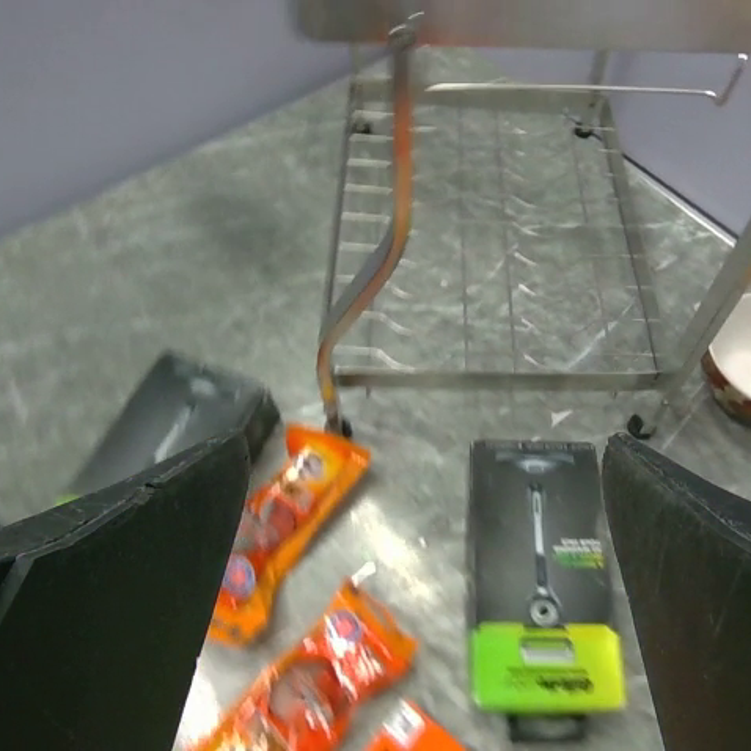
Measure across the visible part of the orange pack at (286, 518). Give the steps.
True size ≈ 16.5 cm
Edge pixels: (218, 640), (334, 435)
Size in the image = √((334 - 218)² + (640 - 435)²) = 236 px
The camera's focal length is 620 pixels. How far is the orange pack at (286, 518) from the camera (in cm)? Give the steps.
Depth = focal length × true size / size in the image = 620 × 16.5 / 236 = 43.3 cm
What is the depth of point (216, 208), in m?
0.66
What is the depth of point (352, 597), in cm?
43.9
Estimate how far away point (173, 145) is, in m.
0.71
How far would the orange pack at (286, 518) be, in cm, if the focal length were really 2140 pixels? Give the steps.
Depth = focal length × true size / size in the image = 2140 × 16.5 / 236 = 149.6 cm
